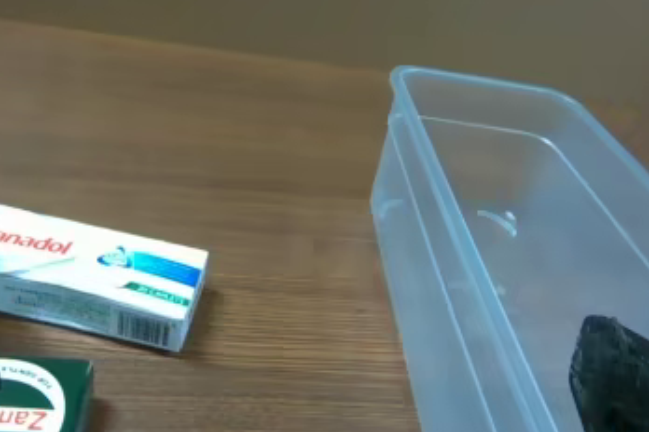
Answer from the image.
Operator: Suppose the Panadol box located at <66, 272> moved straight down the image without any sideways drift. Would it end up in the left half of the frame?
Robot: yes
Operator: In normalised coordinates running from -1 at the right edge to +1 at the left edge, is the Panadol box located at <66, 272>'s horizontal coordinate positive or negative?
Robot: positive
